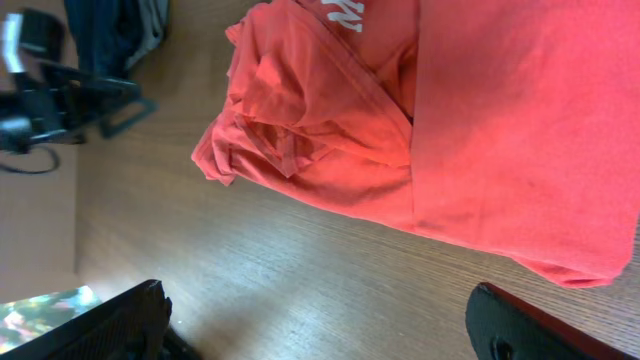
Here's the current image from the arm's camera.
Q: How far should the hand move laterally to line up with the lettered red cloth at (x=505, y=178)? Report lengths in cm. Round it. Reply in plain English.
A: Around 12 cm to the right.
Q: if the hand moves 30 cm straight ahead, does it still fall short of the lettered red cloth
A: no
